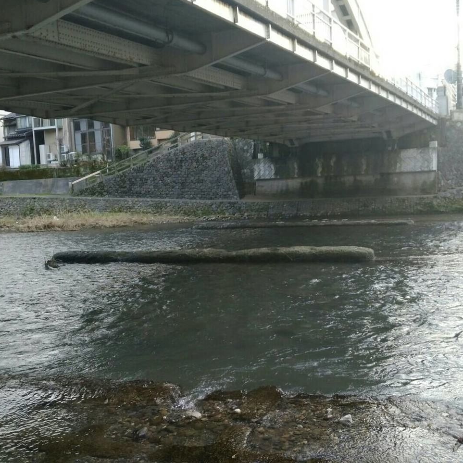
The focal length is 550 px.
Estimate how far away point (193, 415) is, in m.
5.105
